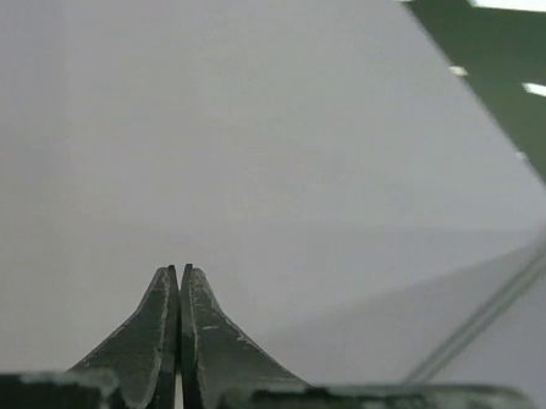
Camera-to-spot at (324, 232) range? Answer in a sentence.
Answer: From where the picture was taken, the spot at (324, 232) is about 940 mm away.
Camera-to-spot at (479, 121) range? Answer in a sentence.
Answer: From where the picture was taken, the spot at (479, 121) is about 973 mm away.
Camera-to-spot at (150, 108) range? Answer in a sentence.
Answer: From where the picture was taken, the spot at (150, 108) is about 743 mm away.
Camera-to-spot at (495, 70) range? Answer in a sentence.
Answer: From where the picture was taken, the spot at (495, 70) is about 2575 mm away.
Camera-to-spot at (16, 75) range? Answer in a sentence.
Answer: From where the picture was taken, the spot at (16, 75) is about 657 mm away.
